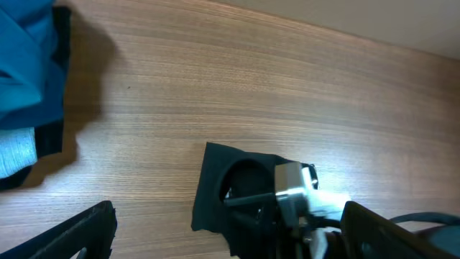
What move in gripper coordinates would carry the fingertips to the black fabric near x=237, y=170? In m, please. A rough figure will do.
Right by 0.01 meters, down by 0.17 meters, forward by 0.27 meters.

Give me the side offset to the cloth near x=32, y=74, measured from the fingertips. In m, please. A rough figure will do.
Left by 0.20 meters.

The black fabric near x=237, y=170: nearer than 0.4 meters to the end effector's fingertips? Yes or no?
Yes.

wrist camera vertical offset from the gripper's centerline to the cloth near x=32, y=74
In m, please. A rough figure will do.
Up by 0.02 meters.

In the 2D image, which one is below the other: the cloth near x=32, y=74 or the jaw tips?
The jaw tips.

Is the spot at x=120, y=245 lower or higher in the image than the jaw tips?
Lower.

